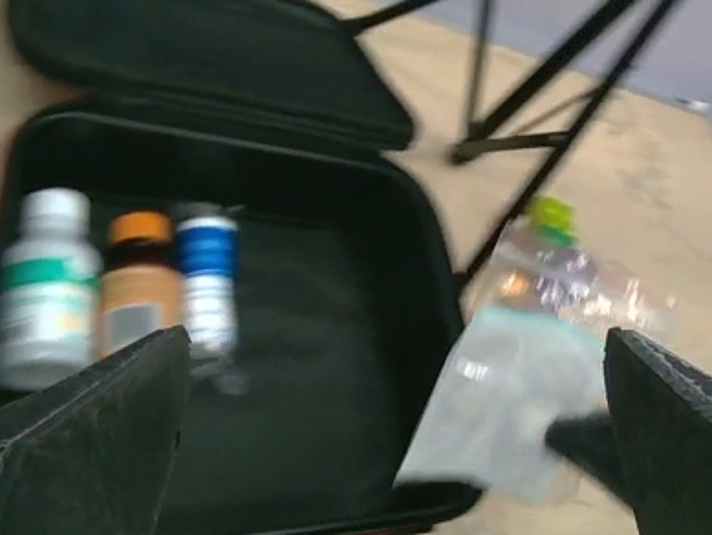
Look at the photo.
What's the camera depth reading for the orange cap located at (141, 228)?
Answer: 16.2 inches
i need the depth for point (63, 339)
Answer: 14.0 inches
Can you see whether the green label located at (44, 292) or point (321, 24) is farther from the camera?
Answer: point (321, 24)
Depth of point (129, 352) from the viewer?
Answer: 5.1 inches
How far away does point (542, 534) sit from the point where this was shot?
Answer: 19.6 inches
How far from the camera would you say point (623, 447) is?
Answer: 5.3 inches
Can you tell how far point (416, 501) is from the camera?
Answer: 17.5 inches
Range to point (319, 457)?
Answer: 17.2 inches
